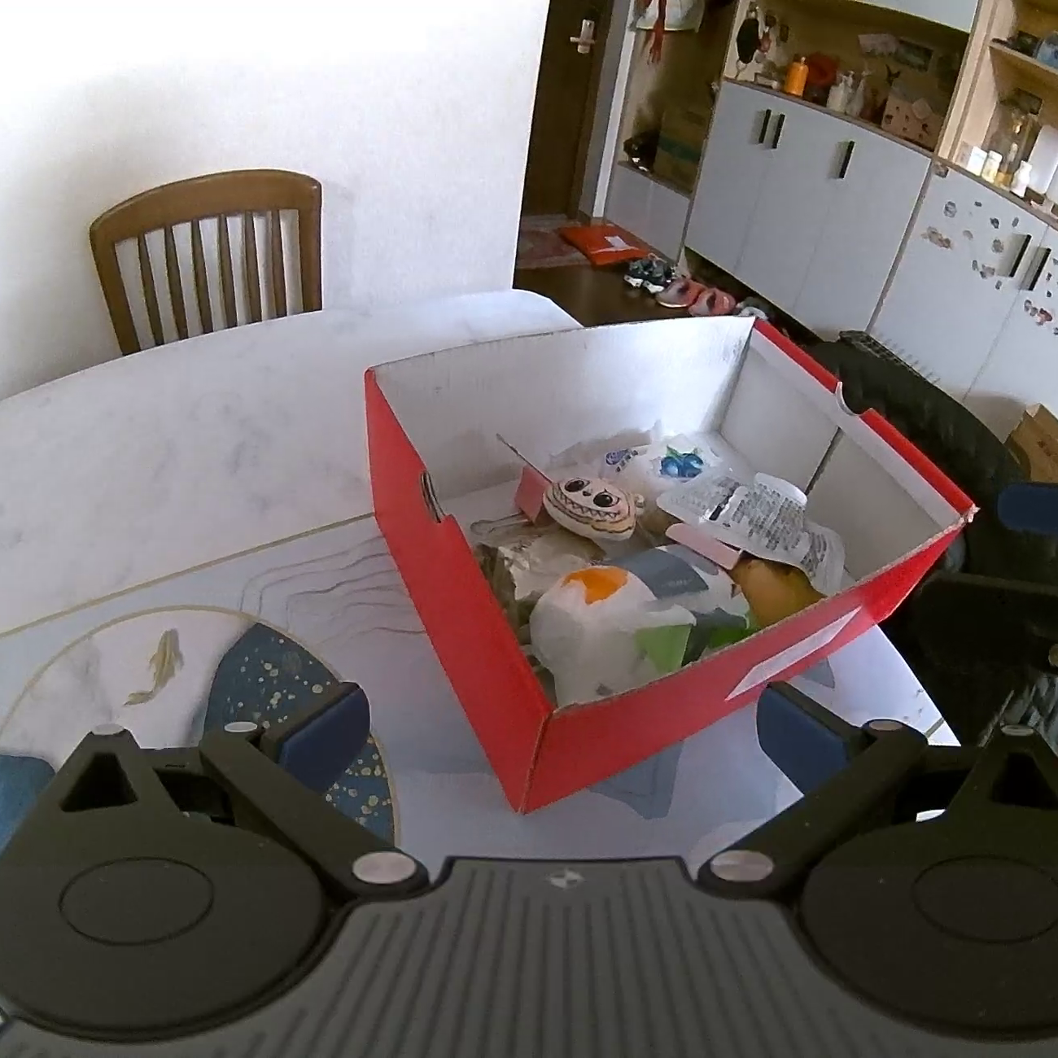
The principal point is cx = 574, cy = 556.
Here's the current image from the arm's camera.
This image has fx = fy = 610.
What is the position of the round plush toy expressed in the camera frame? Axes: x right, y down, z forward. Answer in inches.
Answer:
(0.5, -0.7, 12.2)
